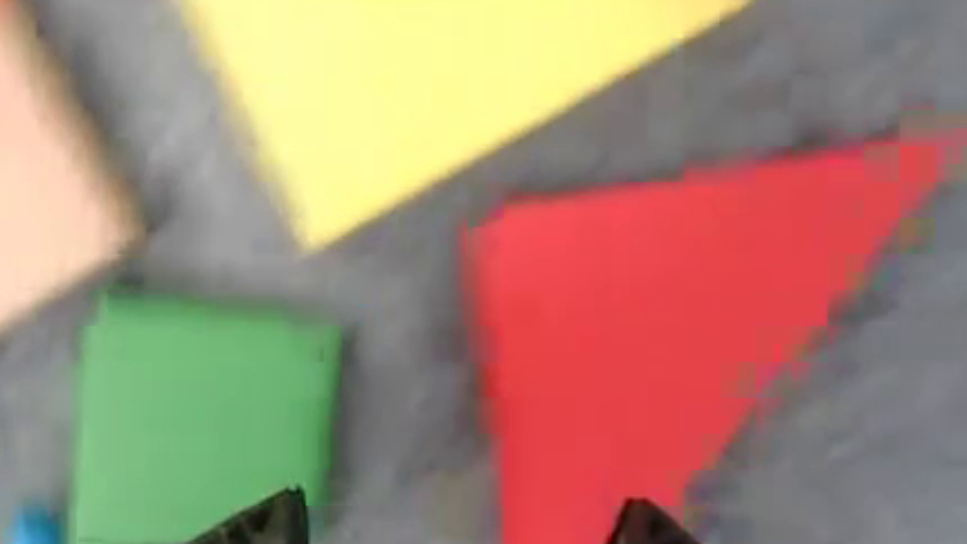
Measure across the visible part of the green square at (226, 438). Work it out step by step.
True size ≈ 3.6 cm
Edge pixels: (74, 424), (332, 448)
Size in the image = √((332 - 74)² + (448 - 424)²) = 259 px
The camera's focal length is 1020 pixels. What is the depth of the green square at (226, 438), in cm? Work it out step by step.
Depth = focal length × true size / size in the image = 1020 × 3.6 / 259 = 14.2 cm
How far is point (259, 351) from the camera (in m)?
0.141
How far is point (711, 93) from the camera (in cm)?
14.4
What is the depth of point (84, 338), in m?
0.147
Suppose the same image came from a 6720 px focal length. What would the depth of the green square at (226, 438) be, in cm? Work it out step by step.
Depth = focal length × true size / size in the image = 6720 × 3.6 / 259 = 93.4 cm
